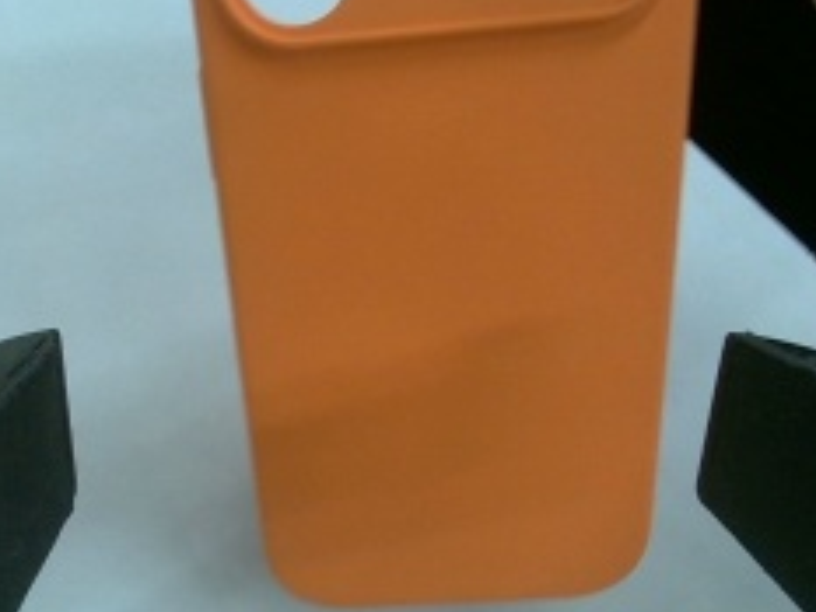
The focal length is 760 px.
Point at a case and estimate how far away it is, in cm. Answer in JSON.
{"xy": [450, 292], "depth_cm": 12.7}
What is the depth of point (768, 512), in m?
0.081
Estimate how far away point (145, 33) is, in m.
0.280
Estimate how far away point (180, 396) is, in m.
0.204
